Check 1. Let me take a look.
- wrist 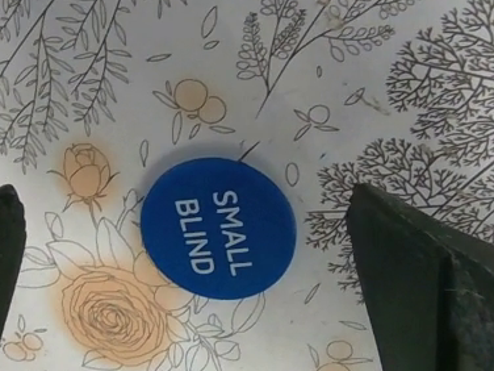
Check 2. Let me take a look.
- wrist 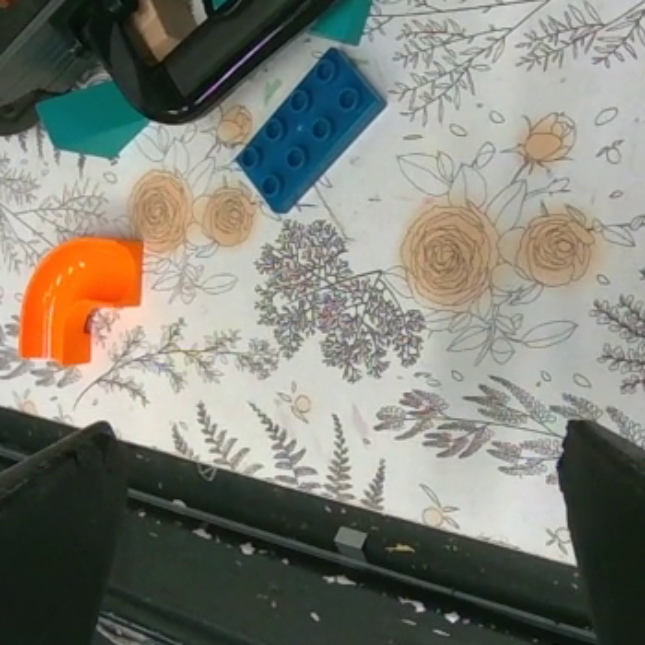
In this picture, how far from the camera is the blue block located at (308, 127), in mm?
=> 323
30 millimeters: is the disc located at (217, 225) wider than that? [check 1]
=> yes
